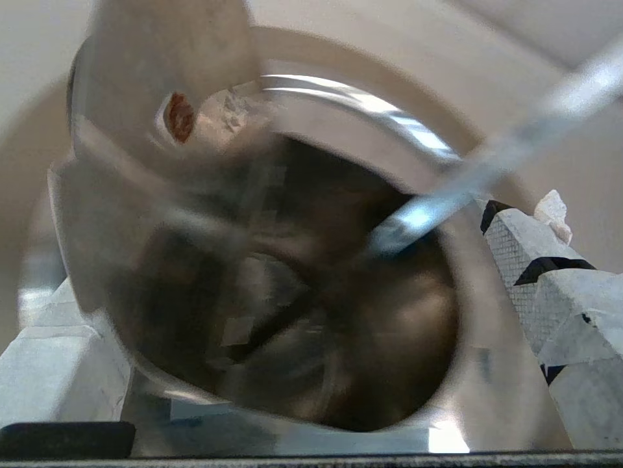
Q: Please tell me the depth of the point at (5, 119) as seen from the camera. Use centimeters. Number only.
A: 17.6
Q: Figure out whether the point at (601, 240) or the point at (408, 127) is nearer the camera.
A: point at (408, 127)
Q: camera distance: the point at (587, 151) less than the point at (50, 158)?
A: no
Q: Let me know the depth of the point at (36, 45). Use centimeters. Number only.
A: 19.4
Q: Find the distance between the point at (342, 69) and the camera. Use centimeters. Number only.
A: 25.5
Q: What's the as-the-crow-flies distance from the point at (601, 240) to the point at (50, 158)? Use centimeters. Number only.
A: 34.6
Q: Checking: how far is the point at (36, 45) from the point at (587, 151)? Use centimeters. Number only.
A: 37.5
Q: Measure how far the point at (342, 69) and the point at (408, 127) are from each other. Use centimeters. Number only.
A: 5.8
